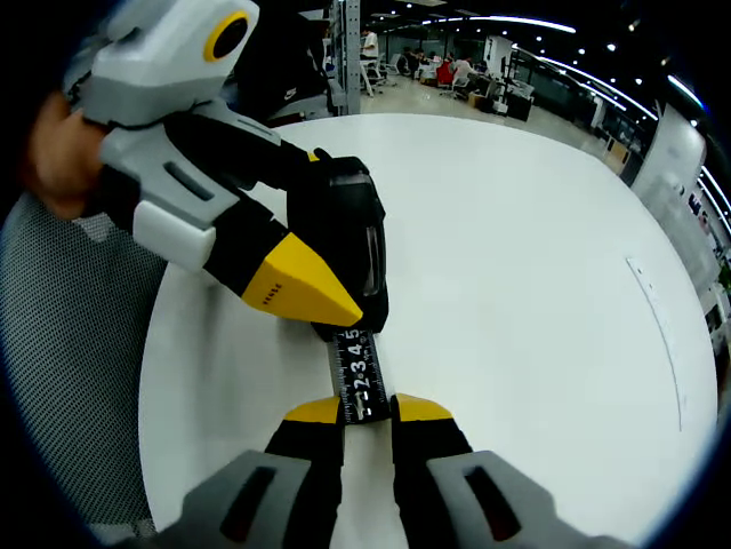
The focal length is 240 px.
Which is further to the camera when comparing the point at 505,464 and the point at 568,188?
the point at 568,188

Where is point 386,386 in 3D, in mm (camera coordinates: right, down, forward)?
(9, 60, 130)

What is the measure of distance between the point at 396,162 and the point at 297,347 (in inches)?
9.68

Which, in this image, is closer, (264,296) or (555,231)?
(264,296)

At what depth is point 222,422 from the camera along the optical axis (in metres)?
0.110

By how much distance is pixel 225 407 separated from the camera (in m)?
0.116

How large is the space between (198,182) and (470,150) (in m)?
0.379

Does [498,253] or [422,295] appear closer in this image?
[422,295]

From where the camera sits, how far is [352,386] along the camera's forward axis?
11.2 centimetres

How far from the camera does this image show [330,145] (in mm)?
311

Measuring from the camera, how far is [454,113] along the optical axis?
8.751ft

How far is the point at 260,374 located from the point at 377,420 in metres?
0.077

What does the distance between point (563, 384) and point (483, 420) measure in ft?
0.241

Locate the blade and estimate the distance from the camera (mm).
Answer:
(359, 372), 118 mm

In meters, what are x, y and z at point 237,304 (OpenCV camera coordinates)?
(-0.099, 0.017, 0.159)

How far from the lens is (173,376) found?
0.122 metres

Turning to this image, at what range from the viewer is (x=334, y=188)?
101 mm

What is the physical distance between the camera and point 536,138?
1.432 feet
